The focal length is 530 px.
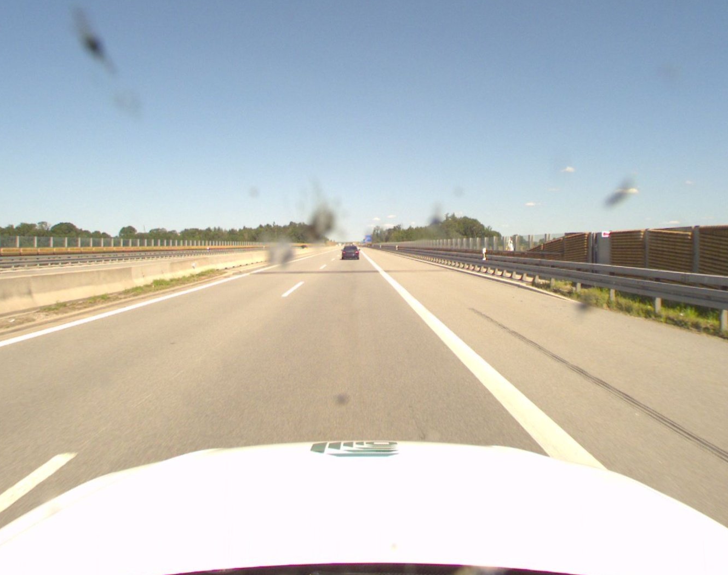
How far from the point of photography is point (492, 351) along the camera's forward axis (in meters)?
7.57

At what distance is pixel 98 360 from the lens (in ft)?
23.5

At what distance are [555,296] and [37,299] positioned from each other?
43.5 feet

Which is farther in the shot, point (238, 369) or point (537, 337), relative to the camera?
point (537, 337)

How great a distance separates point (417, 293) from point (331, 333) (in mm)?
7182

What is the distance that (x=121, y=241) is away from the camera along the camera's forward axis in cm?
5057

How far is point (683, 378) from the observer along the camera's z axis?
6074 mm

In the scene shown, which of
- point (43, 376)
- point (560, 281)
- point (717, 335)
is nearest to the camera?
point (43, 376)

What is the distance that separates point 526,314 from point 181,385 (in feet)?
25.1

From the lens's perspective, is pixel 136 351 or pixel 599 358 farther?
pixel 136 351

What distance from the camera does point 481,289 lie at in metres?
17.2

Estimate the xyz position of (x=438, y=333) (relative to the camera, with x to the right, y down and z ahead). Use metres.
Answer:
(1.23, 0.74, 9.10)

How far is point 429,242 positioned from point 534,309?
43393mm

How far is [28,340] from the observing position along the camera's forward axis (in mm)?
8861

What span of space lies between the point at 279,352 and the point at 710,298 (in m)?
7.42

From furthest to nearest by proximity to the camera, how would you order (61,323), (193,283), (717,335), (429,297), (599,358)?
(193,283), (429,297), (61,323), (717,335), (599,358)

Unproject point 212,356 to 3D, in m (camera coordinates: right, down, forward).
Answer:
(-2.12, 0.93, 7.40)

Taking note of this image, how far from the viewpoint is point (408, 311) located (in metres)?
12.2

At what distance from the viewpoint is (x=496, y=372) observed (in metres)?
6.35

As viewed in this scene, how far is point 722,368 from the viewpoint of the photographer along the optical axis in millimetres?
6532

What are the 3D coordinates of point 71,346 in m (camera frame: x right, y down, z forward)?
(-4.56, 0.89, 8.22)

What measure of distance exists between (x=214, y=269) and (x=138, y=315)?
16.2 meters

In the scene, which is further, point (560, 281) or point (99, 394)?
point (560, 281)
